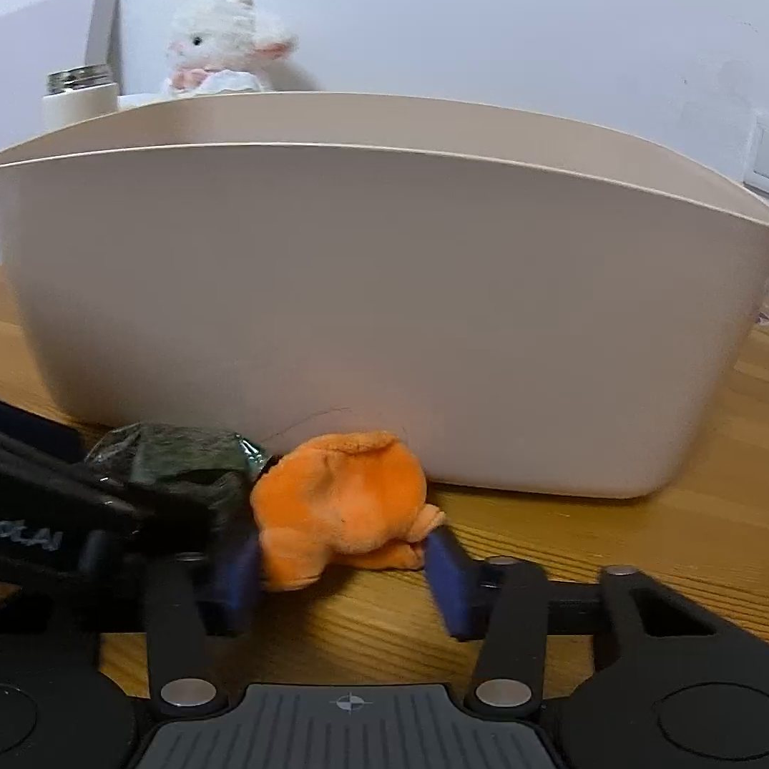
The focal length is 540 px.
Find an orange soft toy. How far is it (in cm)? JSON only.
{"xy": [346, 497], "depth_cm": 14.9}
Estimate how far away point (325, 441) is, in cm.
15.6
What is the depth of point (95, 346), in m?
0.167
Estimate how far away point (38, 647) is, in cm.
6.1
